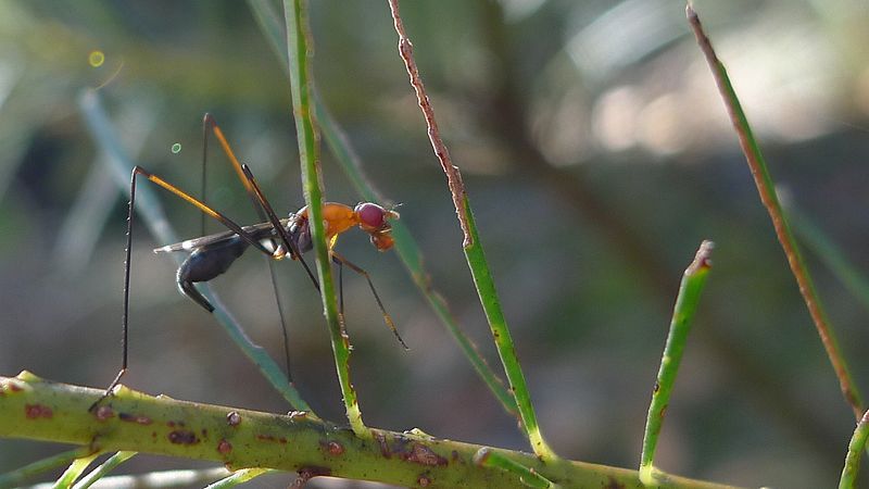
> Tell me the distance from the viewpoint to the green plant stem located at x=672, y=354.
Roughly 5.4 centimeters from the viewpoint.
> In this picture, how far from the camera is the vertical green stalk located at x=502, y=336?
About 5.6 centimeters from the camera.
